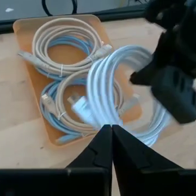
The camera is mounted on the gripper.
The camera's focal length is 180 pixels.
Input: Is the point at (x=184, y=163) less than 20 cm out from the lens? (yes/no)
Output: no
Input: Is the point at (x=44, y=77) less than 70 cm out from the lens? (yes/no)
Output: yes
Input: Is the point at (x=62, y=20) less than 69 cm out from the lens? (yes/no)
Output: yes
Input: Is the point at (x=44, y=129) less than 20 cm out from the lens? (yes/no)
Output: no
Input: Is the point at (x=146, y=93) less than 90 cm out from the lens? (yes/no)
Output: yes
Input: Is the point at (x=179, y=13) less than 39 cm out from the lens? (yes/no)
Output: yes
